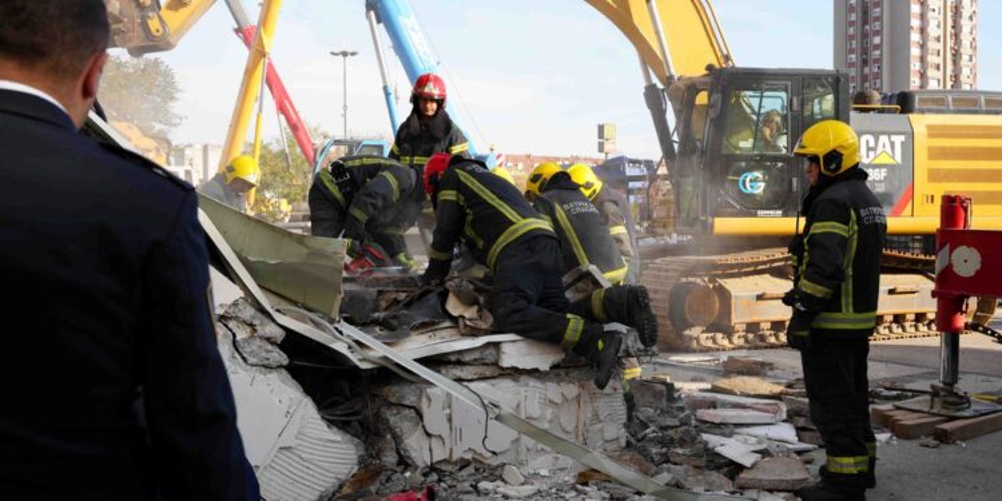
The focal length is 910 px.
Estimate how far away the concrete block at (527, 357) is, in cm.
482.0
